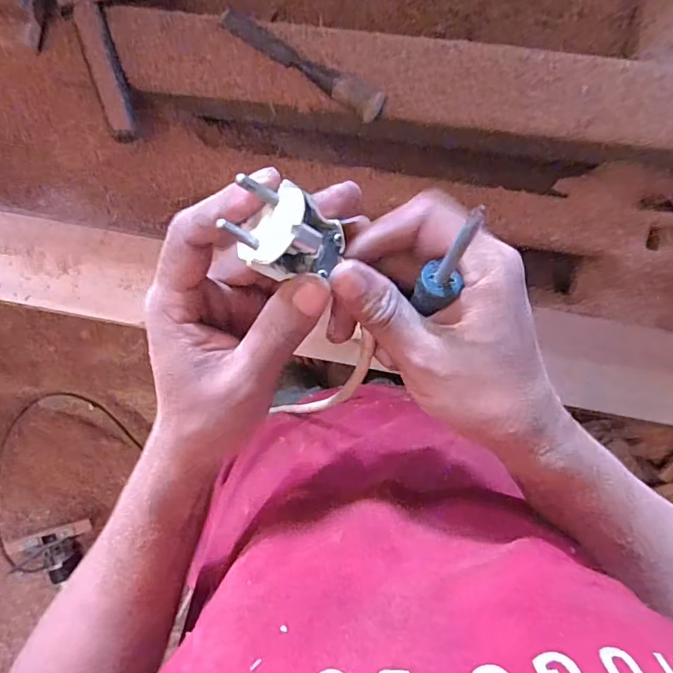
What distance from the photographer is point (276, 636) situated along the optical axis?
0.643 feet

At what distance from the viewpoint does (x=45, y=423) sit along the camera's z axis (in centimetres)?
151.4

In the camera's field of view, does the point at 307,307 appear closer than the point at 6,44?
Yes

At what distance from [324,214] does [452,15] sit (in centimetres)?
87.8

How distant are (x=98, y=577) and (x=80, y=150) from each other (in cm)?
67.4

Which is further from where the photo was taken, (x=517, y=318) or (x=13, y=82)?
(x=13, y=82)

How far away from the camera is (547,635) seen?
0.196 meters

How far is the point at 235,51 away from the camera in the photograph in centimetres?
69.8

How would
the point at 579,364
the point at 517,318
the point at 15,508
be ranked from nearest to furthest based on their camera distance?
1. the point at 517,318
2. the point at 579,364
3. the point at 15,508

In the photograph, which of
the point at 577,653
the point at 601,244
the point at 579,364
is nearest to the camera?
the point at 577,653

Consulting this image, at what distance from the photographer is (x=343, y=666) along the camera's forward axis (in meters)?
0.183

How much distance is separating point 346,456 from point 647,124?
65.7 centimetres

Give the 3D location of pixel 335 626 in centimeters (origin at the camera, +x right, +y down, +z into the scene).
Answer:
(-0.1, 11.2, 19.9)

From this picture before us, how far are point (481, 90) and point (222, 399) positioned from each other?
642 mm

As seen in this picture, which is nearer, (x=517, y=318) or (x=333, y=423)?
(x=517, y=318)

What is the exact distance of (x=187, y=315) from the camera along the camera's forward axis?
8.81 inches

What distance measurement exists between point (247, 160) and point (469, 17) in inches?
18.57

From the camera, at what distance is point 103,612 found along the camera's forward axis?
28.2 centimetres

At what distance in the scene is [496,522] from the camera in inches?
11.24

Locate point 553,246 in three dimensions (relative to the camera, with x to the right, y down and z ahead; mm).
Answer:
(304, -127, 763)

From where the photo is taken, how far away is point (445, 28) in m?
0.916

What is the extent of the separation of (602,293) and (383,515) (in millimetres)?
626

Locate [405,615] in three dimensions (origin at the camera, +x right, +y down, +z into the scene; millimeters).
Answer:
(27, 111, 209)
